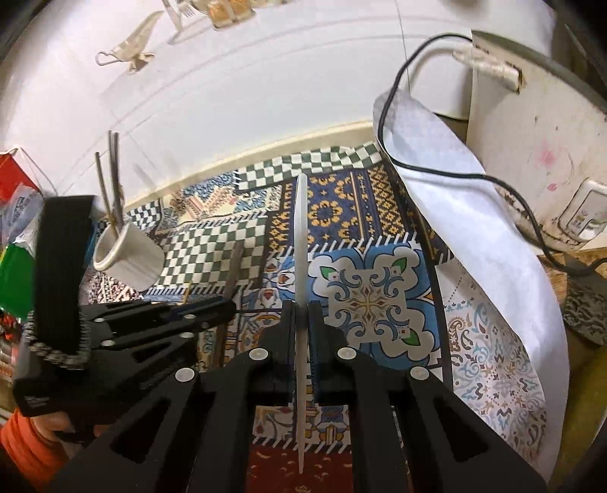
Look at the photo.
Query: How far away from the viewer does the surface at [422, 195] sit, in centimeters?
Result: 23.5 centimeters.
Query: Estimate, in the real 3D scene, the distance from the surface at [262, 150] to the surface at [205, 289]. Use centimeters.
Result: 21.9 centimeters.
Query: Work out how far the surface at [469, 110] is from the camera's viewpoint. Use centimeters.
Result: 24.3 centimeters.
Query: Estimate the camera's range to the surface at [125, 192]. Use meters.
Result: 0.392 meters.
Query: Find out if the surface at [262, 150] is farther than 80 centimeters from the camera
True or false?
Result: False.
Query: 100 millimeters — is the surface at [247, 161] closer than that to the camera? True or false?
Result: False.
